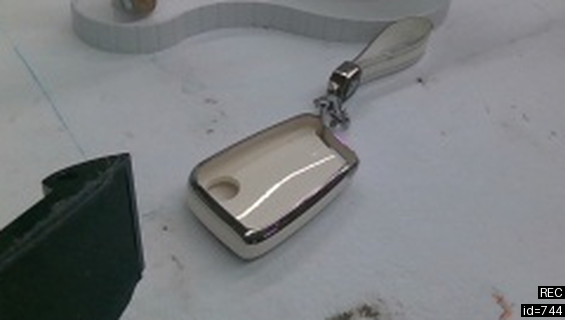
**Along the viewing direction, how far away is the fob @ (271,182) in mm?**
196 mm.

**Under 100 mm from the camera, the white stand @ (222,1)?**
No.

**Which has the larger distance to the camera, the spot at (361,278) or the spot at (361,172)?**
The spot at (361,172).

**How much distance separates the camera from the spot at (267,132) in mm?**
212 mm.

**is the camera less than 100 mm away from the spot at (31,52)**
No.

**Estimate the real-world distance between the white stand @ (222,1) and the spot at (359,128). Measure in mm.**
111 mm.

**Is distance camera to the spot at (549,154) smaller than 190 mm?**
No.

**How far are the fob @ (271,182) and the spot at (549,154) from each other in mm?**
144 mm.

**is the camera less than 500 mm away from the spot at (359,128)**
Yes.

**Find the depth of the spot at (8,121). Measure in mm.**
224 mm.

